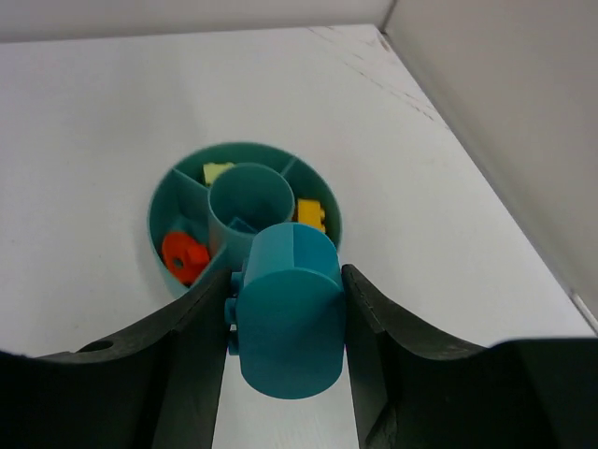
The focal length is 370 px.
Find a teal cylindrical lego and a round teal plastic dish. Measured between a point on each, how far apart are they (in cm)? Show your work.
Teal cylindrical lego: at (290, 308), depth: about 12.2 cm
Round teal plastic dish: at (254, 196), depth: about 30.4 cm
Gap in the image plane: about 6.2 cm
Depth gap = 30.4 - 12.2 = 18.2 cm
Total distance = sqrt(gap in the image plane^2 + depth gap^2) = sqrt(6.2^2 + 18.2^2) = 19.2 cm
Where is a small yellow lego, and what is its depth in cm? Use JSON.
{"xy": [310, 212], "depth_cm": 30.7}
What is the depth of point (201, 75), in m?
0.48
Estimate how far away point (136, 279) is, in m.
0.34
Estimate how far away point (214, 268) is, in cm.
26.6
